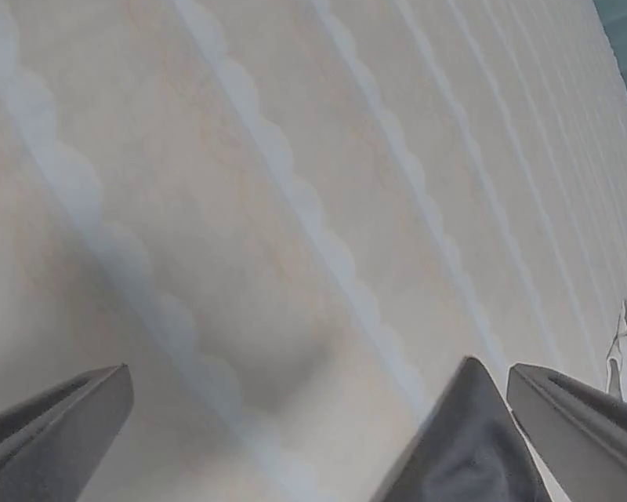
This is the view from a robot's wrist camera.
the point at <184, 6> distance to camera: 0.142 m
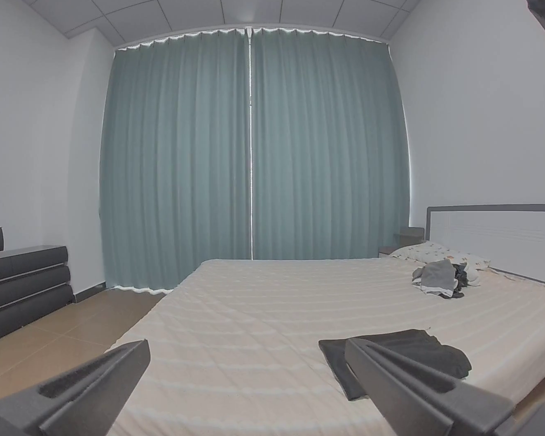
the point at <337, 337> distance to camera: 0.545 m
